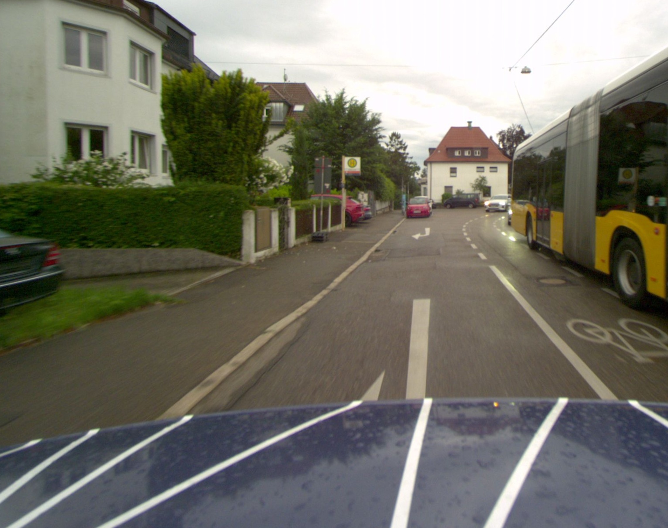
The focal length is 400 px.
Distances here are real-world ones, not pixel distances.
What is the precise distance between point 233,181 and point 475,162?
5124cm

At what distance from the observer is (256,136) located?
10.7 meters

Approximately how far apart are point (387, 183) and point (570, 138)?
27184 millimetres

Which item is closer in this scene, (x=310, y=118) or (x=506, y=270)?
(x=506, y=270)

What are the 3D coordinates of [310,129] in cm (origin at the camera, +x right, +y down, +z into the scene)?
(-173, -1045, 3138)

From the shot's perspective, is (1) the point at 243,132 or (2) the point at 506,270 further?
(1) the point at 243,132

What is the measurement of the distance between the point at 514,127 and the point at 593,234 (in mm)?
60559

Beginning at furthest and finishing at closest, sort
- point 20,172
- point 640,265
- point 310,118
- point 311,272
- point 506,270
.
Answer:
point 310,118, point 20,172, point 311,272, point 506,270, point 640,265

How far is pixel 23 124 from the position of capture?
13.7m

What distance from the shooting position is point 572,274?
7.49 m

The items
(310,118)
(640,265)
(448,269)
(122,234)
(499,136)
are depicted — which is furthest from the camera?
(499,136)

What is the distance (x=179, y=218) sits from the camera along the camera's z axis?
10.0 metres

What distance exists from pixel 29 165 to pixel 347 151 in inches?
695

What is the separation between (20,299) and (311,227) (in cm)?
981

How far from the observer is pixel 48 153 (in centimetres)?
1380

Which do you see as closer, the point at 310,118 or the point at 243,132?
the point at 243,132

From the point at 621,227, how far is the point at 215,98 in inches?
346

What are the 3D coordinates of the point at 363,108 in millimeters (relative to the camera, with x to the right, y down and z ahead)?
(2306, -11993, 30146)

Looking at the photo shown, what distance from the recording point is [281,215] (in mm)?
12566

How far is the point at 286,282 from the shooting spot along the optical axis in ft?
28.5

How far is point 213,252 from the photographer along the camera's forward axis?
10142 millimetres

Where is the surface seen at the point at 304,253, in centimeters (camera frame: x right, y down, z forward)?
(-75, -33, 1251)

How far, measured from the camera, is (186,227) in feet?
33.1
